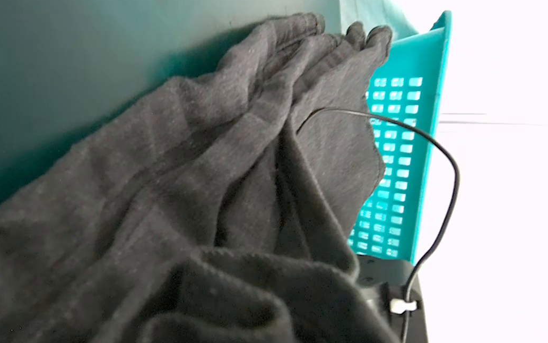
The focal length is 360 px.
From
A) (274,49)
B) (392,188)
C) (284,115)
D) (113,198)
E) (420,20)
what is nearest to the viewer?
(113,198)

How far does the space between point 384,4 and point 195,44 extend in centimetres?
46.4

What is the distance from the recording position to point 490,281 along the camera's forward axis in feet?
2.388

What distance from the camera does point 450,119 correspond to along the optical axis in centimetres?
76.1

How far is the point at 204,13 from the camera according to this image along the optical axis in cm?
13.6

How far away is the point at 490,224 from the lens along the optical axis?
0.736m

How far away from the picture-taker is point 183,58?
12.2cm

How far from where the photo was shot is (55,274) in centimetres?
6.8

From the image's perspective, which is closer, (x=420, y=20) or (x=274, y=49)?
(x=274, y=49)

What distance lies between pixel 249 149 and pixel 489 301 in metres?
0.753

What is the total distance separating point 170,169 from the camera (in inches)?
4.08

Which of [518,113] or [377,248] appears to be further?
[518,113]

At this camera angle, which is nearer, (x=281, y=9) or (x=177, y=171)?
(x=177, y=171)

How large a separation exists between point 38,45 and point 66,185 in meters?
0.028

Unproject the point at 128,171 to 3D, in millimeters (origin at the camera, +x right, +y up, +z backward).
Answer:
(-39, 0, -90)

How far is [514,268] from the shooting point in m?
0.722

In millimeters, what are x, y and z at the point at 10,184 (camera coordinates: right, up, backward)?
(-54, -2, -64)

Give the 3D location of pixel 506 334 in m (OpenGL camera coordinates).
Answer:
(0.404, -0.278, -0.712)

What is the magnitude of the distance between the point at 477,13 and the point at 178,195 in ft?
1.885

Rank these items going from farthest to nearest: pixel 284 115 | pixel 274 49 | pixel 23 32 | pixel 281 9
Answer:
pixel 281 9 > pixel 274 49 > pixel 284 115 > pixel 23 32

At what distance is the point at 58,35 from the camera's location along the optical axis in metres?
0.073

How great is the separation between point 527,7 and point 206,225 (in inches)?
23.23

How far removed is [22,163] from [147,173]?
0.034 m
